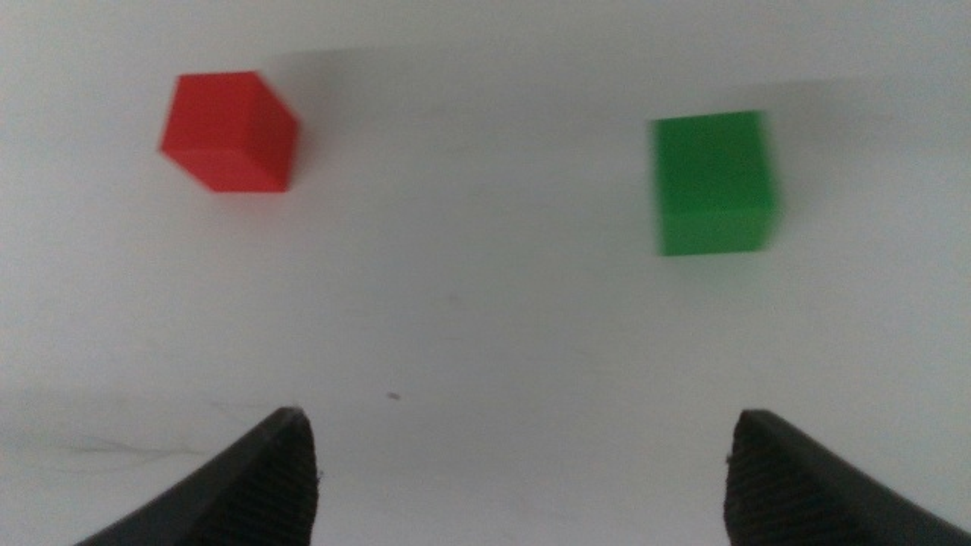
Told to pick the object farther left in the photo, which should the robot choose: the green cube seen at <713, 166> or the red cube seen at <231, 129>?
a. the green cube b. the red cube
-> b
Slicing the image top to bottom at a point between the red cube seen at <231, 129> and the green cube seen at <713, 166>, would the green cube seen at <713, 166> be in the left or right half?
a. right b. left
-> a
